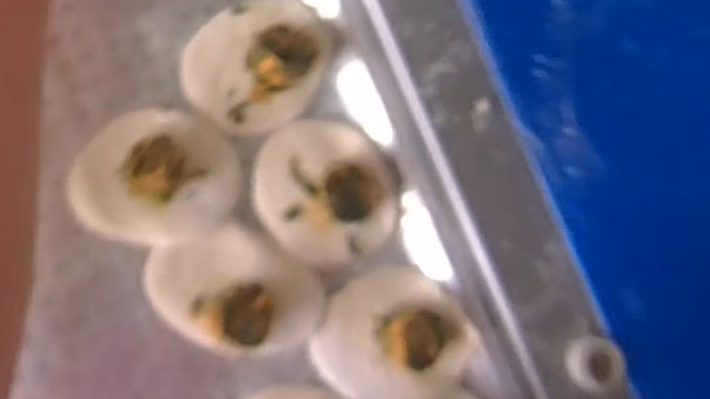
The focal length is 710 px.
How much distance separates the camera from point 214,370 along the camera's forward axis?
1.493ft

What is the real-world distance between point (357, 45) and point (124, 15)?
152 mm

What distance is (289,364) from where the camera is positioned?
46.5 centimetres

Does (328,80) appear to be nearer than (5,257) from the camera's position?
No

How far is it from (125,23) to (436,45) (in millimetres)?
197

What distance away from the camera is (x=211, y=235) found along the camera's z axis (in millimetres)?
447

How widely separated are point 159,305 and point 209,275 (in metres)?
0.04

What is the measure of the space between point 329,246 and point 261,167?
6.7 cm

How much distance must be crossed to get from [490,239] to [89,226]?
0.821 feet

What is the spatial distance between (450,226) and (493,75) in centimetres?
9.7

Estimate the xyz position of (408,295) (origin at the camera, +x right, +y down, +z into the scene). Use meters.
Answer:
(0.032, 0.060, 0.465)

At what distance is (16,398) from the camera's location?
422 millimetres

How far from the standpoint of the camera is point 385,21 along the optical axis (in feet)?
1.45

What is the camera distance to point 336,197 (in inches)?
17.78

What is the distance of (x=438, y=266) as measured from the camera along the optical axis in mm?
475

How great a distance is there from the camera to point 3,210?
0.896 feet

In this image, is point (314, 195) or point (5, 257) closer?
point (5, 257)

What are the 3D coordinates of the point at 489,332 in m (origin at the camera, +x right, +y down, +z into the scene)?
(0.084, 0.084, 0.479)

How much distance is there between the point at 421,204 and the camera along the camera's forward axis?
0.47m

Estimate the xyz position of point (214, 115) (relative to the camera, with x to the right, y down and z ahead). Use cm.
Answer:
(-8.9, -5.3, 44.4)
